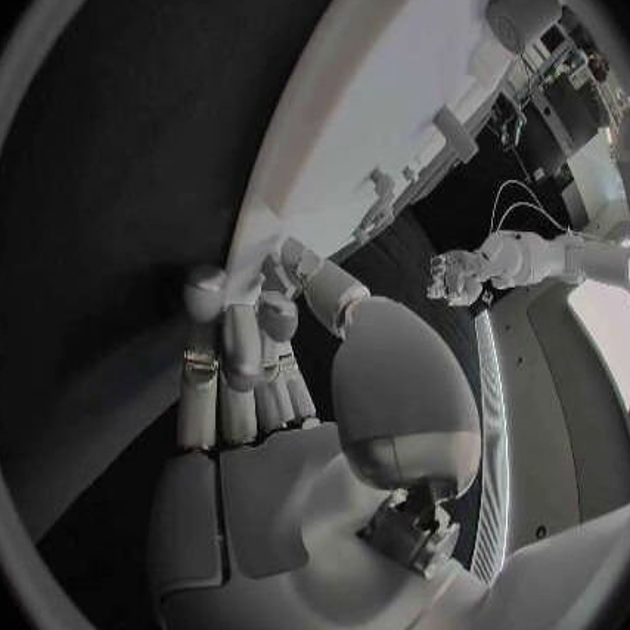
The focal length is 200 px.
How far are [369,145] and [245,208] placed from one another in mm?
63

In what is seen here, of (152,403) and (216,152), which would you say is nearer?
(216,152)

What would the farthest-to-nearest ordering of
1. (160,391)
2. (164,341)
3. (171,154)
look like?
(160,391), (164,341), (171,154)

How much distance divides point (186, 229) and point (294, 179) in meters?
0.045

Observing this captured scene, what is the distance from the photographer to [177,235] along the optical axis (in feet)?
0.214

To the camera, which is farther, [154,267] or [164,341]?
[164,341]

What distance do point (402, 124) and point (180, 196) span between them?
4.37 inches

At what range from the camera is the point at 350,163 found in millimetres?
84

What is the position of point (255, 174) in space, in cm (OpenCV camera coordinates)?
(-2.3, -4.4, 6.9)

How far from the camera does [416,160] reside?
0.624 ft

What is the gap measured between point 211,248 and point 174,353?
91mm

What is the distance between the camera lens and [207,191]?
62 millimetres

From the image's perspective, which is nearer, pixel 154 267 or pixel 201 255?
pixel 154 267

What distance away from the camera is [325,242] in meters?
0.204

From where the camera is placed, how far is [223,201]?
0.237 ft

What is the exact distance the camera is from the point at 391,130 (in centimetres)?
8.2

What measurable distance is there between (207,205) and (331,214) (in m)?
0.106

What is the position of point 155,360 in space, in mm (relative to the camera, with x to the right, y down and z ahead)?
(-115, 27, 117)

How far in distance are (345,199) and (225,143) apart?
0.093 m

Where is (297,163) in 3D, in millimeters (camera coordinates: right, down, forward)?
(-6, -42, 61)

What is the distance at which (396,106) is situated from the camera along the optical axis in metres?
0.065

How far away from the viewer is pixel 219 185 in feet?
0.210

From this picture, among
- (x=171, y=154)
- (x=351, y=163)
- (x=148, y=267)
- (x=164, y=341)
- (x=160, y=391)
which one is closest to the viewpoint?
(x=171, y=154)
